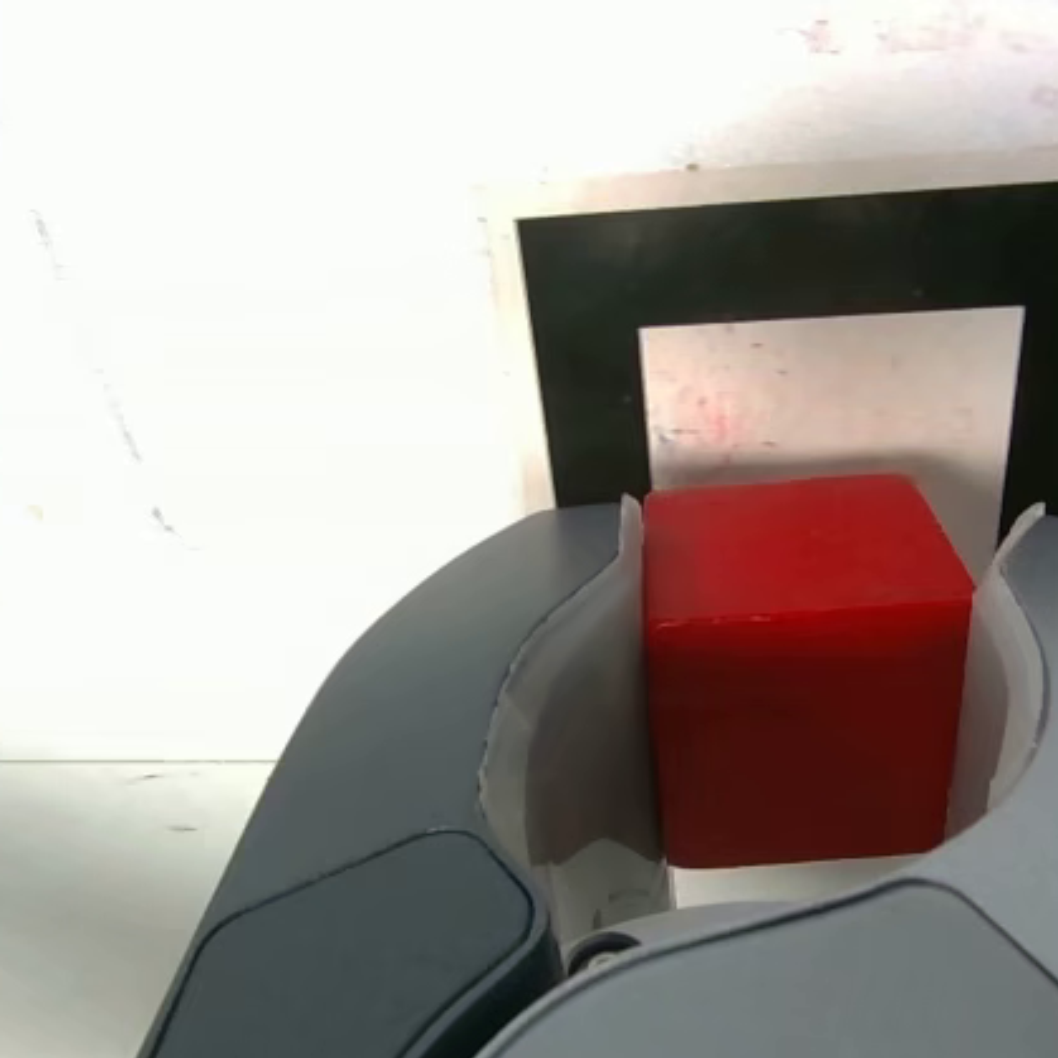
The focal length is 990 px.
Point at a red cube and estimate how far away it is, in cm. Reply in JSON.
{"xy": [786, 650], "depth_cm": 11.6}
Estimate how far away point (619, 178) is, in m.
0.149
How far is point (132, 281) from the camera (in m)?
0.164
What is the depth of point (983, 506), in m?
0.173
